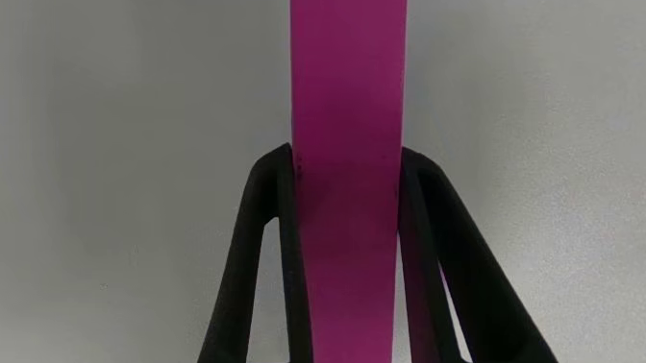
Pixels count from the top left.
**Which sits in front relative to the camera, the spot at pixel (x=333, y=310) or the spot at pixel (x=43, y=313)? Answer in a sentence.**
I'd say the spot at pixel (x=333, y=310).

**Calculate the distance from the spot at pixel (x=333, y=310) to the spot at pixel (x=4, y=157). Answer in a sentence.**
I'd say 0.086 meters.

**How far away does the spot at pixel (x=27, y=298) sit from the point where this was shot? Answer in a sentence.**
I'd say 0.151 meters.

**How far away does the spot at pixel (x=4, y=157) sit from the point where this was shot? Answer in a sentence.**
The depth is 0.144 meters.

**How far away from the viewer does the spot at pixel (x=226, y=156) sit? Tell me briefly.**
Estimated at 0.146 meters.

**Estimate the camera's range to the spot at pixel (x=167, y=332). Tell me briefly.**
Roughly 0.155 meters from the viewpoint.

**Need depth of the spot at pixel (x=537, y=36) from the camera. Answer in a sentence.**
The depth is 0.142 meters.

